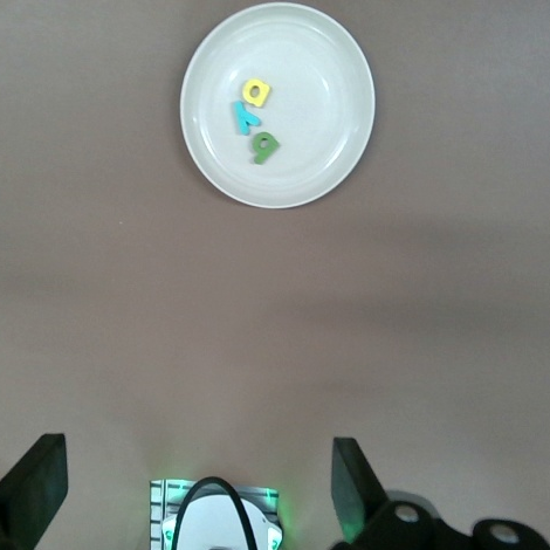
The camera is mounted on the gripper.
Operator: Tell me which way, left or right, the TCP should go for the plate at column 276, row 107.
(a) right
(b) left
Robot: a
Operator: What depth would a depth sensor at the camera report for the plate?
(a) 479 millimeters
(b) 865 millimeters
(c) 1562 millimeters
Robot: a
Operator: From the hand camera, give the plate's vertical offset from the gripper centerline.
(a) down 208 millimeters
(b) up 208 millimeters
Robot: b
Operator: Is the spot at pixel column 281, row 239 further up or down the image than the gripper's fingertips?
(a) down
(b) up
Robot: b
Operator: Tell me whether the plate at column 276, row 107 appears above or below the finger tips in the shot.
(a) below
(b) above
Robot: b
